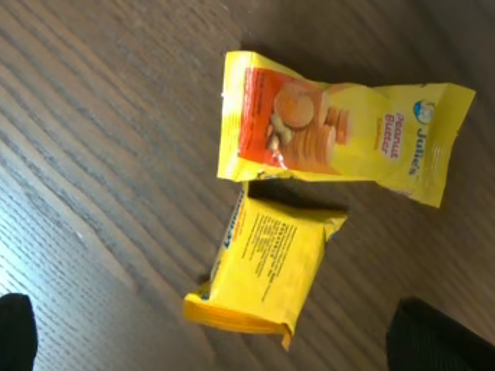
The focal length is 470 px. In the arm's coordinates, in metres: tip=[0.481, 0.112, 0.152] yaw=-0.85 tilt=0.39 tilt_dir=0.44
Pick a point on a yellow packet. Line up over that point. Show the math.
Yellow packet: pixel (309, 130)
Going straight down, the gripper lands at: (172, 192)
Gap right in the picture ≈ 0.065 m
Gap up in the picture ≈ 0.035 m
Picture right, in the arm's axes = (cos(yaw), sin(yaw)) = (cos(-0.85), sin(-0.85)) = (0.660, -0.751)
Picture up, in the arm's axes = (-sin(yaw), cos(yaw)) = (0.751, 0.660)
Move = gap right × picture right + gap up × picture up = 0.065 × (0.660, -0.751) + 0.035 × (0.751, 0.660) = (0.069, -0.026) m
Goal = tip + move = (0.481, 0.112) + (0.069, -0.026) = (0.550, 0.086) m
Distance to move = √(0.069² + (-0.026)²) = 0.074 m
Lined up to begin with (within 0.02 m)? 0.074 ≥ 0.02, so no
